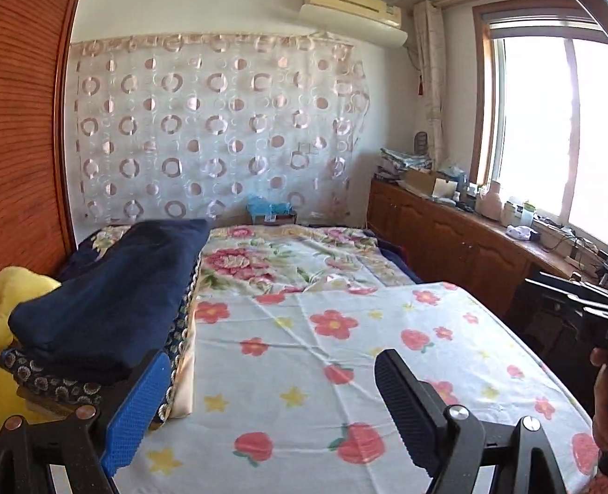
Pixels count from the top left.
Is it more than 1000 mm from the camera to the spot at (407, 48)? Yes.
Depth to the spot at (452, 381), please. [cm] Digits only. 28
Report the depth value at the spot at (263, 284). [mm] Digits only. 917
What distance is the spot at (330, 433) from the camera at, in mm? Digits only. 207
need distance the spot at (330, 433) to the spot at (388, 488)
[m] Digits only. 0.07
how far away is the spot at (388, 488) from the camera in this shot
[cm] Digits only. 16
